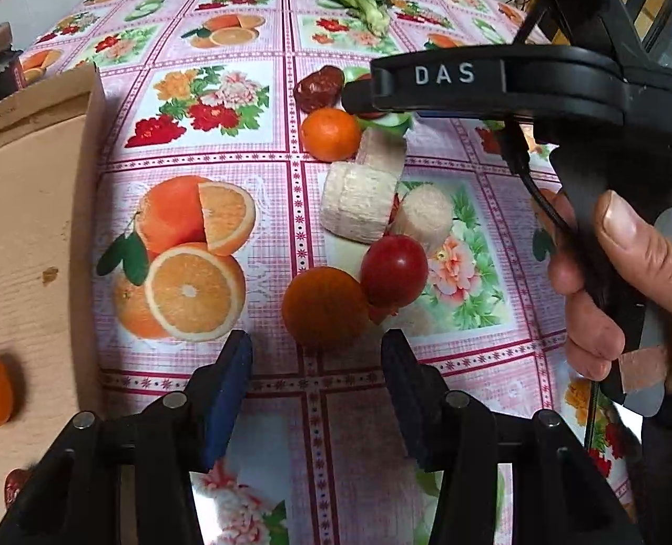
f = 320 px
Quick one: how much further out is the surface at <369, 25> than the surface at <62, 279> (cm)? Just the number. 14.5
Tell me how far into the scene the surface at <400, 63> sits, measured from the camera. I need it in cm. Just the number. 8.8
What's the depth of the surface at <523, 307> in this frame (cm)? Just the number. 16.0
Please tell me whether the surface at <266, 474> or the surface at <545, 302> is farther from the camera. surface at <545, 302>
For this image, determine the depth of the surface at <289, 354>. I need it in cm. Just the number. 13.1
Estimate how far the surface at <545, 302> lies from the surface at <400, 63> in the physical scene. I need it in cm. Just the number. 15.5
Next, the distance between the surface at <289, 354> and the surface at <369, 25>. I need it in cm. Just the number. 32.2
